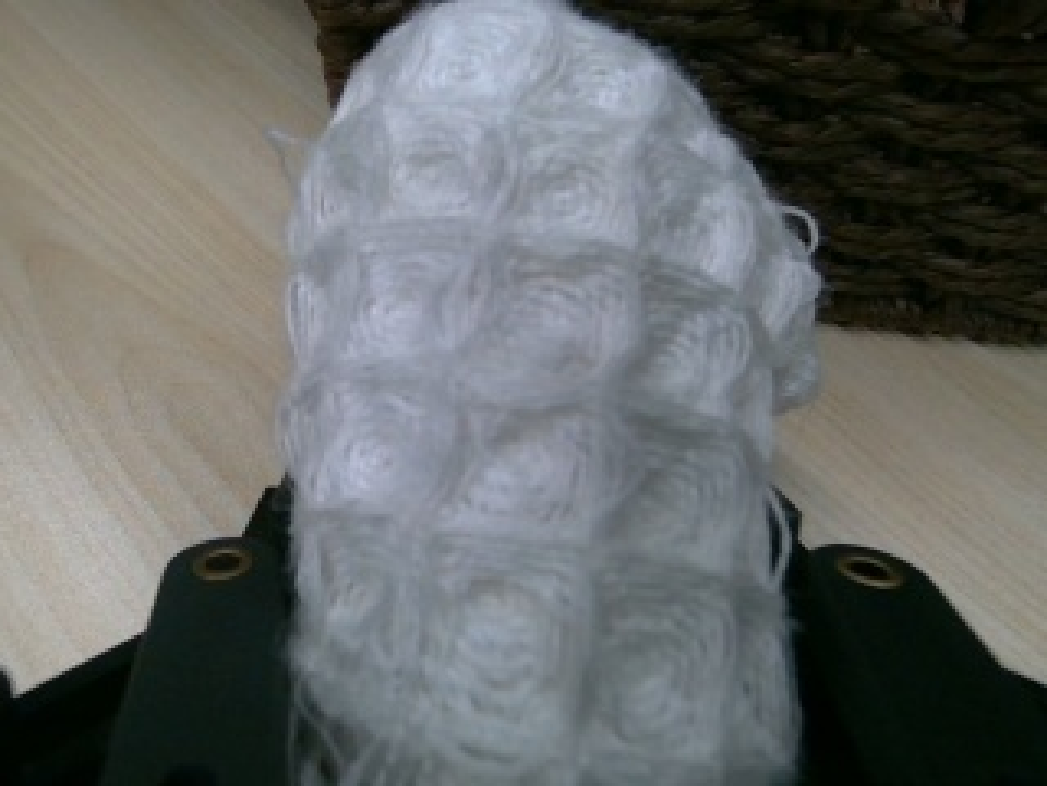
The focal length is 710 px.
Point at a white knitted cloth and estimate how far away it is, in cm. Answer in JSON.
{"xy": [538, 407], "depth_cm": 6.4}
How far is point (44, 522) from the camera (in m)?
0.130
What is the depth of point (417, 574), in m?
0.062
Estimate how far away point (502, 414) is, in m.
0.064
